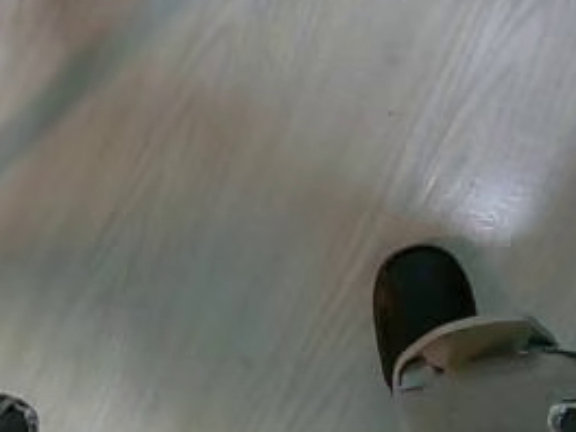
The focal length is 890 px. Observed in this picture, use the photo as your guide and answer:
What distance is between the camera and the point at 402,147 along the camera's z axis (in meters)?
0.595

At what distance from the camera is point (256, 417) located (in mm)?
607

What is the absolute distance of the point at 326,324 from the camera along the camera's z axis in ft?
1.980

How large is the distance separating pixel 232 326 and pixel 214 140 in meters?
0.125

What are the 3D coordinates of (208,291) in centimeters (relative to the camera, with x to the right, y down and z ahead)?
(-5.5, 5.1, 60.2)

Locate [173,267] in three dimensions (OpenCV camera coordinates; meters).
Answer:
(-0.078, 0.035, 0.600)

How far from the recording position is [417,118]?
594 mm

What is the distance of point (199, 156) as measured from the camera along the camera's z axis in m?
0.594

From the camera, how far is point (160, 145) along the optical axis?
0.593 m

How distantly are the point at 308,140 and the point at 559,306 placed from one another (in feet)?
0.659

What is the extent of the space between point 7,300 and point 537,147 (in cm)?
37.0

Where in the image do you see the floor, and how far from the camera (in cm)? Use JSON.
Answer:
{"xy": [186, 121], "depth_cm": 59.3}

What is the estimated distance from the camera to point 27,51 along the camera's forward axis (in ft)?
1.938

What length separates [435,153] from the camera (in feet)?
1.953

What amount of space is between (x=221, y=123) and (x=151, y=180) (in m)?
0.060
